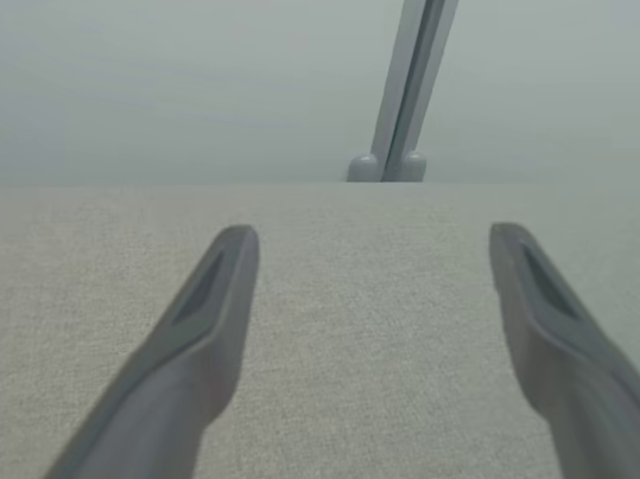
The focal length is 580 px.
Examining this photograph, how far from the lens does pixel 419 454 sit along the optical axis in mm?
247

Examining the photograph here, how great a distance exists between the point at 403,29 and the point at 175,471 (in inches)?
25.88

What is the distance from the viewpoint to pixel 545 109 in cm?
78.3

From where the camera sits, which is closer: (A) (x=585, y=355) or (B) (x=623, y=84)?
(A) (x=585, y=355)

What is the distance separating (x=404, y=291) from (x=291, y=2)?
0.401m

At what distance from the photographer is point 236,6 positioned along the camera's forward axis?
59.7 centimetres

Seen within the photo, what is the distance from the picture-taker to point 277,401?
262mm

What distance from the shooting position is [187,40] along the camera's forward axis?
0.606m

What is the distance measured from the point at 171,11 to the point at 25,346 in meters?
0.416

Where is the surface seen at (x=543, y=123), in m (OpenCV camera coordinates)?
(0.319, -0.165, 0.797)

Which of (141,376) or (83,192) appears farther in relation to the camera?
(83,192)

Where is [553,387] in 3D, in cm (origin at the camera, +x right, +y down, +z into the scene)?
(3.1, 2.0, 7.5)

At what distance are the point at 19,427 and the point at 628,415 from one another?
0.773ft

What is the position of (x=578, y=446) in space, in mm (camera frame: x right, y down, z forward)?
(31, 25, 68)

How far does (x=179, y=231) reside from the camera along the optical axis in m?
0.362

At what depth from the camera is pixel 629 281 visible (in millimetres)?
372

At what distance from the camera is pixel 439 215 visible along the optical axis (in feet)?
1.376

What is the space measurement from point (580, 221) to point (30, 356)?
1.236ft

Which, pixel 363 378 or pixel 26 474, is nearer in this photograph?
pixel 26 474

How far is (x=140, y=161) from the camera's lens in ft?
2.212

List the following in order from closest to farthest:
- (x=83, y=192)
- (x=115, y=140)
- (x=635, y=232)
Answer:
(x=83, y=192)
(x=635, y=232)
(x=115, y=140)

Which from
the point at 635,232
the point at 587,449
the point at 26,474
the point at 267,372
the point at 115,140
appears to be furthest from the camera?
the point at 115,140

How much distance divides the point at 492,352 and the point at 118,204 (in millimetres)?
247
